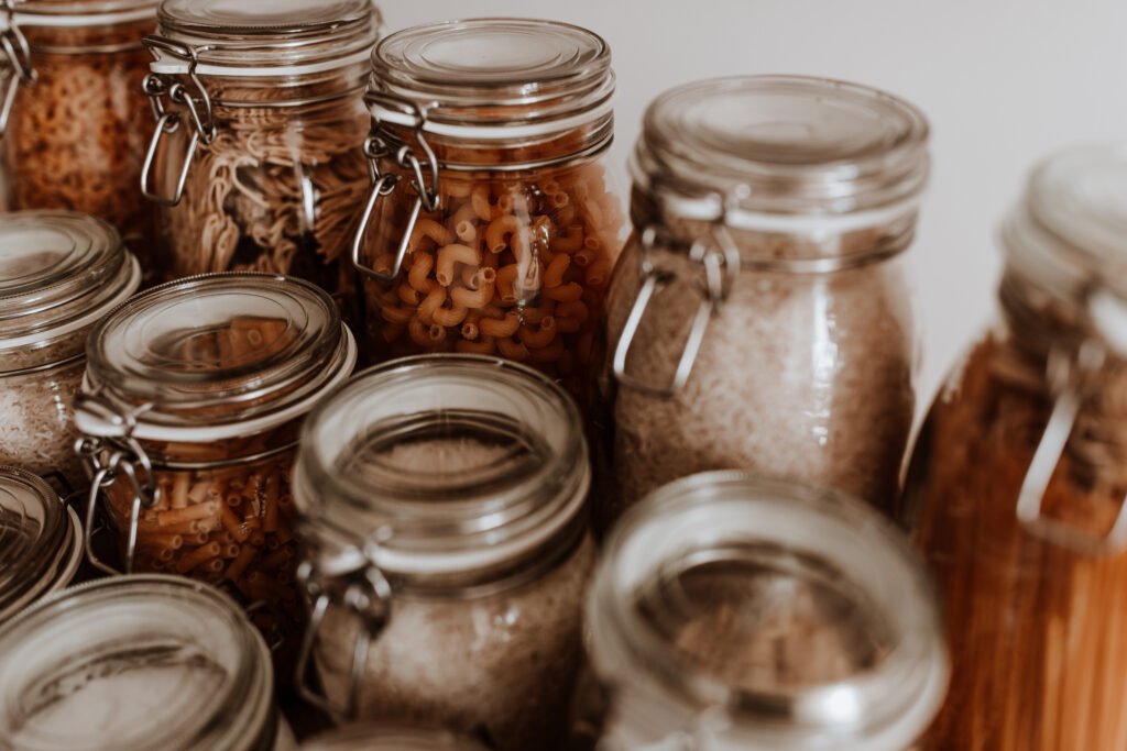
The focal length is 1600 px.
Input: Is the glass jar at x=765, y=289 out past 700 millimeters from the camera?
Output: no
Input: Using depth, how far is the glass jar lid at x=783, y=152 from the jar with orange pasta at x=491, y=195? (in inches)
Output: 5.3 inches
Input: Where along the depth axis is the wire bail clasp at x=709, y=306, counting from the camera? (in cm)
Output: 53.8 centimeters
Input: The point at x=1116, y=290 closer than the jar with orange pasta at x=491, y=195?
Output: yes
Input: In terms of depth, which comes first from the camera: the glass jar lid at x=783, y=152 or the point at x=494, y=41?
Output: the glass jar lid at x=783, y=152
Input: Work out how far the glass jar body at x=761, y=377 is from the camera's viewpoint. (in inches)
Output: 21.5 inches
